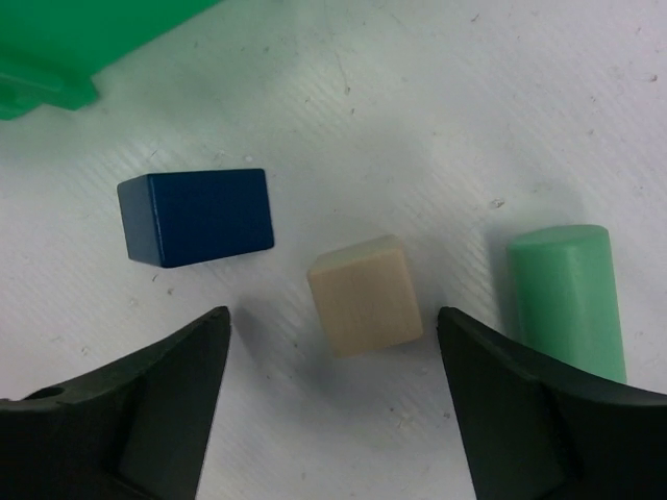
After img = np.fliplr(img), which side of the dark blue block at 197,217 is the beige cube at 367,296 on, right or left?
[A] right
[B] left
[B]
If you pull the dark blue block at 197,217 toward the centre of the photo, on which side of it are you, left or right?
[A] left
[B] right
[B]
If this image were rotated a full 360 degrees, on which side of the green cylinder at 567,298 would the beige cube at 367,296 be, left or right?
[A] right
[B] left
[B]
